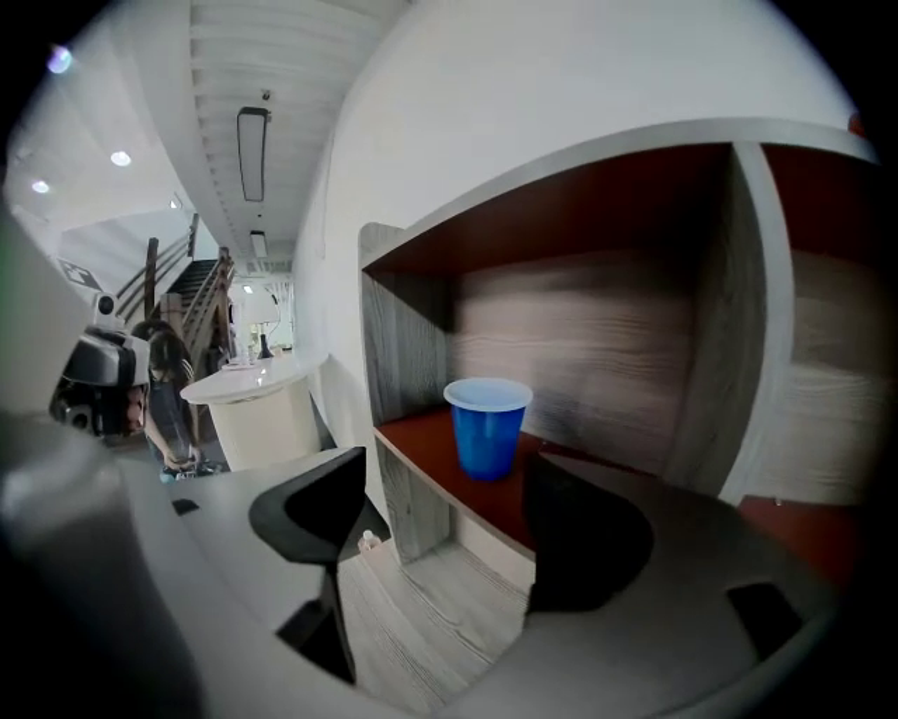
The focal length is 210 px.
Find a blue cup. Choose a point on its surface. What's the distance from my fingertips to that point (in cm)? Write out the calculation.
Where the fingertips would meet: at (433, 453), depth ≈ 10.7 cm
Blue cup: at (472, 395), depth ≈ 19.3 cm
Ahead = object depth - fingertip depth = 19.3 - 10.7 = 8.6 cm
Right of the fingertips ≈ 3.1 cm
Down from the fingertips ≈ -1.5 cm
Distance = √(ahead² + right² + down²) = √(8.6² + 3.1² + (-1.5)²) = 9.3 cm
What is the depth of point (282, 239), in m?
3.047
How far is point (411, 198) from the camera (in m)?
0.359
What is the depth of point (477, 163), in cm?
23.3
